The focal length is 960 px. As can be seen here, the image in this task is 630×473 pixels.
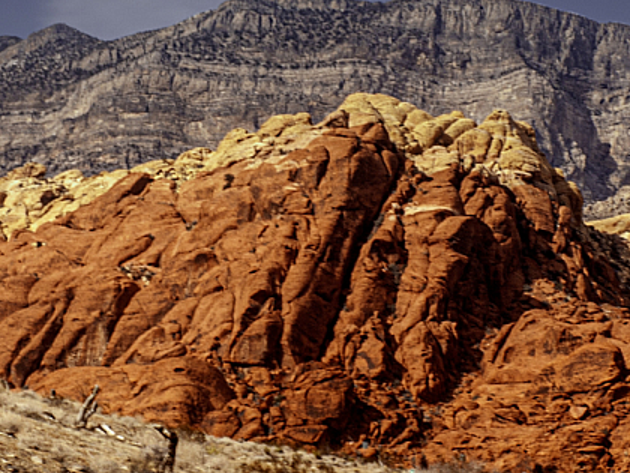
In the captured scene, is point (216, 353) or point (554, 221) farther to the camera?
point (554, 221)

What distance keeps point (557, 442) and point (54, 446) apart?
33.8 meters

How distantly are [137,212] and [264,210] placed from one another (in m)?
10.2

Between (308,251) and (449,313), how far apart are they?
8.55 metres

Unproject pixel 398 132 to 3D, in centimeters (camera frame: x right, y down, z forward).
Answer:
(628, -799, 7493)

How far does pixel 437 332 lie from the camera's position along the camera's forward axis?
54.6 m

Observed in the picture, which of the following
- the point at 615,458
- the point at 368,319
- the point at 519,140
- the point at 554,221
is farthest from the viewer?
the point at 519,140

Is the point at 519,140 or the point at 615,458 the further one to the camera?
the point at 519,140

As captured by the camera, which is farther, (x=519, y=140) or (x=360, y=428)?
(x=519, y=140)

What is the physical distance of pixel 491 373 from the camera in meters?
53.5

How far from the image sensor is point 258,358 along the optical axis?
51169 millimetres

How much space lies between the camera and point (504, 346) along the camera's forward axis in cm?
5558

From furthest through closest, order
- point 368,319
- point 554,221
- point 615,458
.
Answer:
point 554,221
point 368,319
point 615,458

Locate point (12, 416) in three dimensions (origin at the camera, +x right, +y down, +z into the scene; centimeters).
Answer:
(-603, 359, 1915)

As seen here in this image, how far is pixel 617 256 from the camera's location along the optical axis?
242ft

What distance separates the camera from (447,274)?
57.0 m

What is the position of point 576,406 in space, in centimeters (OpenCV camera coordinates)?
(1233, 796, 4923)

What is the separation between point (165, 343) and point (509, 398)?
59.5 ft

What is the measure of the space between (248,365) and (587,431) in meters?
16.4

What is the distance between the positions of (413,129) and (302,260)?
975 inches

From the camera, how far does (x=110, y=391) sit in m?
48.9

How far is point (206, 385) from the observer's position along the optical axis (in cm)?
4846

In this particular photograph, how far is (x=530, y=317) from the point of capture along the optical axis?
56.7 meters
